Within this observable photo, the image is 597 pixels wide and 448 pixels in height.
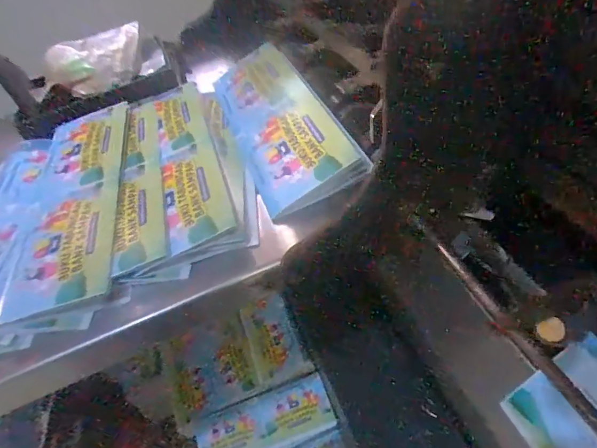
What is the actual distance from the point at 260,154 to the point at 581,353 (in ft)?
1.186

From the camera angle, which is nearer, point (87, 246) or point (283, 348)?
point (87, 246)

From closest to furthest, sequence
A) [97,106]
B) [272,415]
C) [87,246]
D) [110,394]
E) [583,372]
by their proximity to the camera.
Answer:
[583,372] → [87,246] → [97,106] → [272,415] → [110,394]

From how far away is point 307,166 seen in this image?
1.356ft

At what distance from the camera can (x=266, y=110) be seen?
0.515m

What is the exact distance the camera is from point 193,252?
37.2 cm

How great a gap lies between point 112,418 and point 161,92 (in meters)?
0.988

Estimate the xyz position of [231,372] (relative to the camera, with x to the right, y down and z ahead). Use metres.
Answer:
(-0.167, 0.371, 0.993)

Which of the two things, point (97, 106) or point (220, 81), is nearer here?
point (97, 106)

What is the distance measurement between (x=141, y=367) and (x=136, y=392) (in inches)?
3.73

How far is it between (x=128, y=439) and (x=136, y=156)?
101.0 centimetres

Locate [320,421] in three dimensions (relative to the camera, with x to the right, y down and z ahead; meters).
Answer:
(0.052, 0.459, 0.928)

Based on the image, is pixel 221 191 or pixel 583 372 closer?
pixel 583 372

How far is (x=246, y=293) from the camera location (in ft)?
3.331

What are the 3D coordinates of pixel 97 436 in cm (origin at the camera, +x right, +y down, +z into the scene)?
(-58.3, 61.7, 115.6)

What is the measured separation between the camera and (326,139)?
0.423m

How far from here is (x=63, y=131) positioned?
0.547 metres

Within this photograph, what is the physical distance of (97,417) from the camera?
116.3 centimetres

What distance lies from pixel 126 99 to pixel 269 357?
677 mm

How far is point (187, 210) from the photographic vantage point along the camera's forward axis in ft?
1.311

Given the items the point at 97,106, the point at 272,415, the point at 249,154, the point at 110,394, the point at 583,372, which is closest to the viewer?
the point at 583,372

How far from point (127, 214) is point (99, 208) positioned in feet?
0.106

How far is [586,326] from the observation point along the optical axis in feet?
1.071
